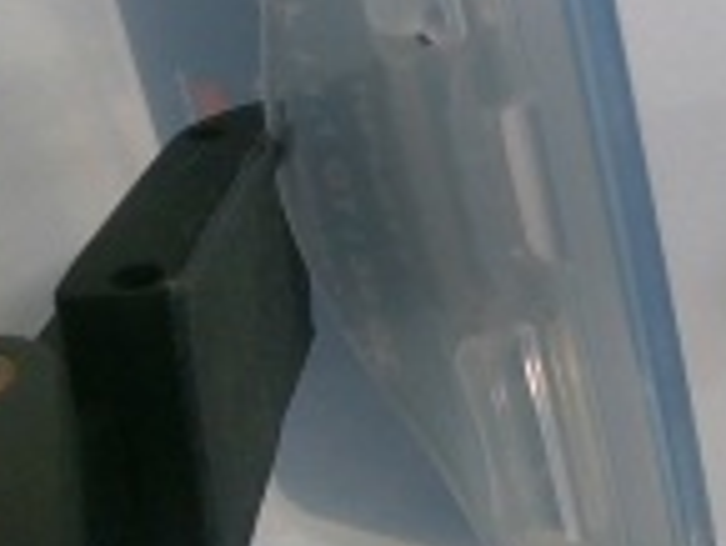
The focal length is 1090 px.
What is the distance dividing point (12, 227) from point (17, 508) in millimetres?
68

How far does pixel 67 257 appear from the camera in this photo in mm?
130

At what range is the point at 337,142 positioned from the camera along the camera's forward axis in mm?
95

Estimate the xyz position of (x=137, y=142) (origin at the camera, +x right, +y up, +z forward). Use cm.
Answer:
(-2.7, 1.6, 13.7)

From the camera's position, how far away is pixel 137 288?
7.8 centimetres

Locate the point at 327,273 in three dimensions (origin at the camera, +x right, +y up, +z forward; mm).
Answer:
(-3, 0, 104)

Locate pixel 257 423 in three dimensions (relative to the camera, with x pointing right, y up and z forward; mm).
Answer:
(-8, -12, 91)

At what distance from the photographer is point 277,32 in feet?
0.308

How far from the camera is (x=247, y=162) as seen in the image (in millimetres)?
93

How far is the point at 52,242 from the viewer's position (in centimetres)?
12.9

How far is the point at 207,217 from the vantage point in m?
0.084

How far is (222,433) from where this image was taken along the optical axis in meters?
0.082

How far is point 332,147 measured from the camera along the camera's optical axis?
3.76 inches
